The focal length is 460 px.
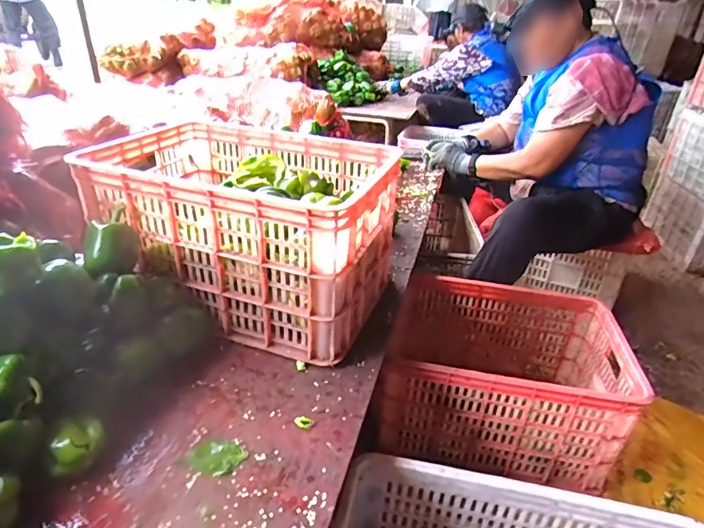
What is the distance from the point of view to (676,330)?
1.39 m

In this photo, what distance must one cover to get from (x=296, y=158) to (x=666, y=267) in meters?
1.58

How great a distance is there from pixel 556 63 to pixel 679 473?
113.9cm

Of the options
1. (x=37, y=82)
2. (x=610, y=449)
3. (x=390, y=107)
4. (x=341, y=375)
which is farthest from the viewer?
(x=390, y=107)

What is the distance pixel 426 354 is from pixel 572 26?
94.5 centimetres

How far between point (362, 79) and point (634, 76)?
168.3cm

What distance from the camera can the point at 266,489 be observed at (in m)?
0.57

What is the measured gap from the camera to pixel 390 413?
95.2 cm

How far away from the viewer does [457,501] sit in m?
0.69

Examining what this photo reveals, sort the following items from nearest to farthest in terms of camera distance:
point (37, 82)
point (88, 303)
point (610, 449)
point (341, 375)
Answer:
1. point (88, 303)
2. point (341, 375)
3. point (610, 449)
4. point (37, 82)

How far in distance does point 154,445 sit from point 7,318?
23.9cm

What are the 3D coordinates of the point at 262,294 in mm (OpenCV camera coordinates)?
(-142, 49, 730)

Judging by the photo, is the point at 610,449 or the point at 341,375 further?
the point at 610,449

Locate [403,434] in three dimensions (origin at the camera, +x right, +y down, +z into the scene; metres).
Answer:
(0.109, 0.361, 0.967)

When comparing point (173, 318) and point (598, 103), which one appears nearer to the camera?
point (173, 318)

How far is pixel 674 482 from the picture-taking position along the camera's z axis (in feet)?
3.17

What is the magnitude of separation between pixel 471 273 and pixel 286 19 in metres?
2.08

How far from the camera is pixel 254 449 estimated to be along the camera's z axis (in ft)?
2.02

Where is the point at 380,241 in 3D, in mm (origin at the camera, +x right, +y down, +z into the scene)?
(53, -43, 856)

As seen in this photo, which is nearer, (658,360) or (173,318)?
(173,318)

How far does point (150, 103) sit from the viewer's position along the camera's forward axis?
4.492 ft

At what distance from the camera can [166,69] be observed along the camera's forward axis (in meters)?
2.42

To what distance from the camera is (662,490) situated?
37.59 inches
